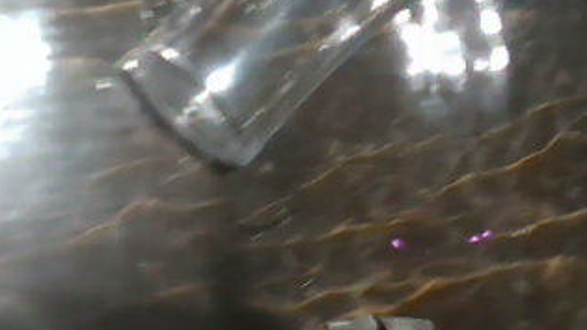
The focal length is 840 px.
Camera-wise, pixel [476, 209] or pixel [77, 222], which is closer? Pixel [77, 222], I think.
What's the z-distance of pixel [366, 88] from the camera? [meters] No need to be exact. The camera is 0.46 m from pixel [366, 88].
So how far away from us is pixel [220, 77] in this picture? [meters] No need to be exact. About 0.43 m.
